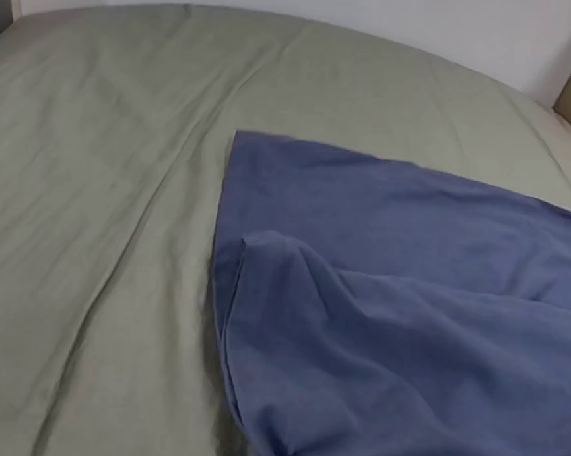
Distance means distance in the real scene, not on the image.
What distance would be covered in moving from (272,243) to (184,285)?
55mm

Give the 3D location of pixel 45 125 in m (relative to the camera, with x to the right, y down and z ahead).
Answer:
(-0.224, -0.109, 0.309)

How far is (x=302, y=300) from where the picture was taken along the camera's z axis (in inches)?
7.35

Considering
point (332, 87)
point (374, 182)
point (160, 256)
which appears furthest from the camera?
point (332, 87)

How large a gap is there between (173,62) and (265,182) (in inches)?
11.25

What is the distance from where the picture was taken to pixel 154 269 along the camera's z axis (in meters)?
0.206

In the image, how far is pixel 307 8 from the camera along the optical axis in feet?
2.732

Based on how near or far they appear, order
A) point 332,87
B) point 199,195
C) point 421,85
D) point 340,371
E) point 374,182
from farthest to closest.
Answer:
point 421,85 > point 332,87 > point 374,182 > point 199,195 > point 340,371

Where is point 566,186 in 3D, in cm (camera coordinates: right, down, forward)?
(42.1, -8.6, 47.2)

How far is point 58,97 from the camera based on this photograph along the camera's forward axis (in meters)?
0.354

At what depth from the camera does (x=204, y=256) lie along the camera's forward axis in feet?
0.721

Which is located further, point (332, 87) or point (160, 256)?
point (332, 87)

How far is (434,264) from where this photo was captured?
0.846 feet

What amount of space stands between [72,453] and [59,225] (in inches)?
5.82

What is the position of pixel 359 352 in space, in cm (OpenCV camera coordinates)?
(3.7, 6.1, 17.6)

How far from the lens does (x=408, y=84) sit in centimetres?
57.7

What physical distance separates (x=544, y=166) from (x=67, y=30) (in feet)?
2.767

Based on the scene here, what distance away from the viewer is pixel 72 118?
323 millimetres

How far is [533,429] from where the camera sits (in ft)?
0.537

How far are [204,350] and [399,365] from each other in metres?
0.099

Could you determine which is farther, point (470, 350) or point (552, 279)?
point (552, 279)

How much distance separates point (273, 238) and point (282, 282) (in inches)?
1.41
